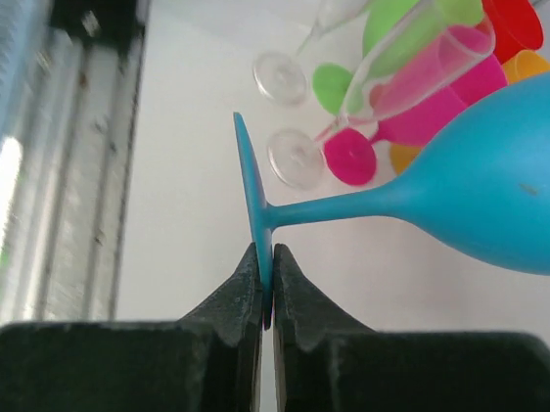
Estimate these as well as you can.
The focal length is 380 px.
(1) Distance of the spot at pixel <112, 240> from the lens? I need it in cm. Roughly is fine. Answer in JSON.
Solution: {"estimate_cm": 30}
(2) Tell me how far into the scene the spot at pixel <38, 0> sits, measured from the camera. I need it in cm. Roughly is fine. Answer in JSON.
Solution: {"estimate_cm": 34}
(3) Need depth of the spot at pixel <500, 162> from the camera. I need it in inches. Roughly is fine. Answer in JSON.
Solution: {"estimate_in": 5}
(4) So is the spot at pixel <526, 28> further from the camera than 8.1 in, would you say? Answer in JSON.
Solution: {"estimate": true}
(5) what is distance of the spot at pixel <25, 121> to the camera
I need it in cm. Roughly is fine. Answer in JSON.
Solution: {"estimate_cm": 30}
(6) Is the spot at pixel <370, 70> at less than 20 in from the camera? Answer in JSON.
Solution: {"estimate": true}
